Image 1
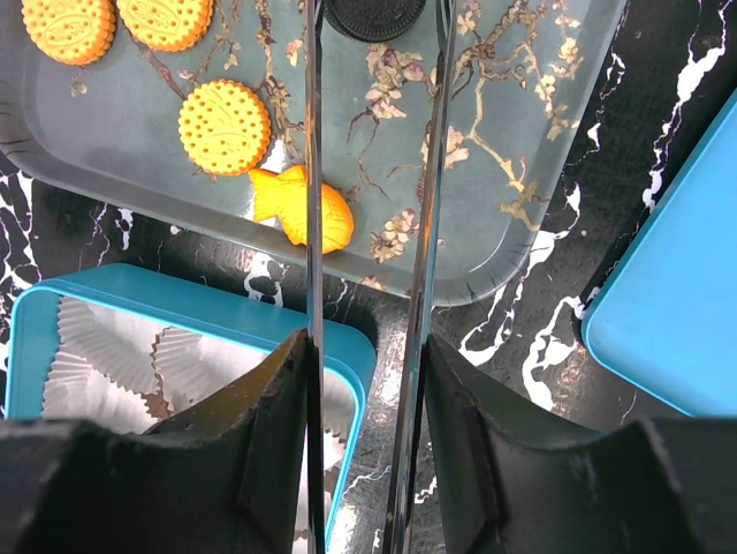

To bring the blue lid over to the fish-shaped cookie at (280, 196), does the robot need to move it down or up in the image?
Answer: up
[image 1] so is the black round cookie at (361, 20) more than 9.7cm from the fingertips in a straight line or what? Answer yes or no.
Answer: Yes
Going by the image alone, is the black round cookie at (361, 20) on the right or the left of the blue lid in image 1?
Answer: left
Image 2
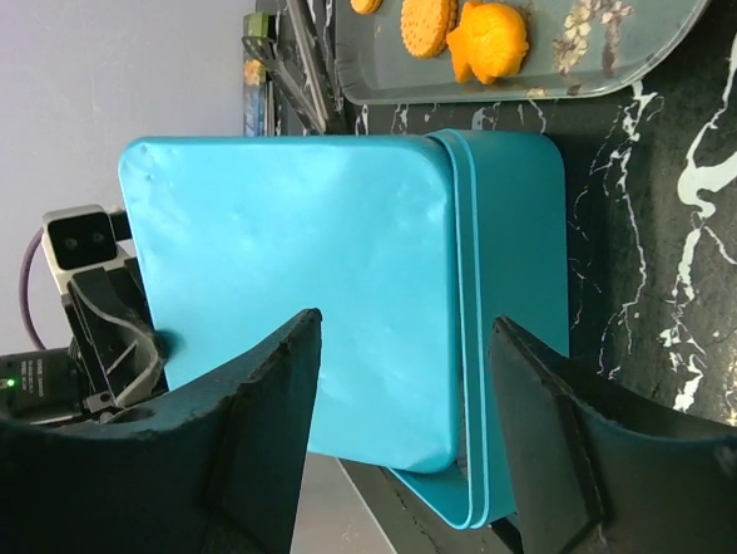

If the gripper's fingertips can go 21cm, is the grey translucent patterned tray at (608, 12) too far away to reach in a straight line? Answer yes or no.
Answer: No
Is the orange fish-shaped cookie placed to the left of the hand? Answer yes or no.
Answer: No
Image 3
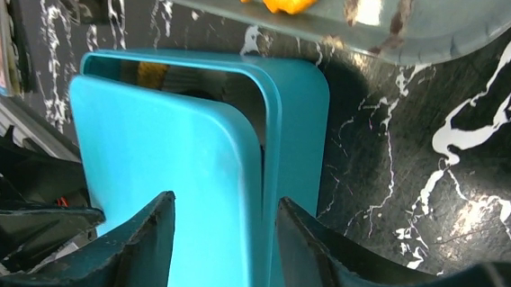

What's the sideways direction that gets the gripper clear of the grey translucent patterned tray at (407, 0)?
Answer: left
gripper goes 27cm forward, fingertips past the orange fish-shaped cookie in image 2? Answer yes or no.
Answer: Yes
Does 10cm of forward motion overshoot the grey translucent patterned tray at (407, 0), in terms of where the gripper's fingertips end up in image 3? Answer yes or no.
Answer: Yes
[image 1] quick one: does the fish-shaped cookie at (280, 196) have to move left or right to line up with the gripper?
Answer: right
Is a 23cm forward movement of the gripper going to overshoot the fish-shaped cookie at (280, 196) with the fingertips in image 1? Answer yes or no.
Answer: Yes
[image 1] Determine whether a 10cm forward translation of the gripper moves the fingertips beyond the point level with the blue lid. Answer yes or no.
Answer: Yes
